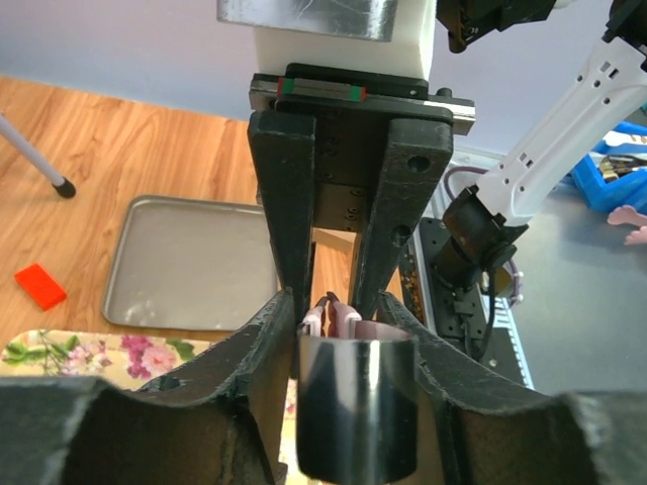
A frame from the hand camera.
> Left or right in the image: which way should the floral tray at (126, 359) be moved to line up with the gripper?
right
> Relative to the floral tray at (126, 359), how far left/right, up/down and forward/back is the red block at (45, 292), using the camera's directions? (in cm)
8.9 to the left, then 6.5 up, then 1.1 forward
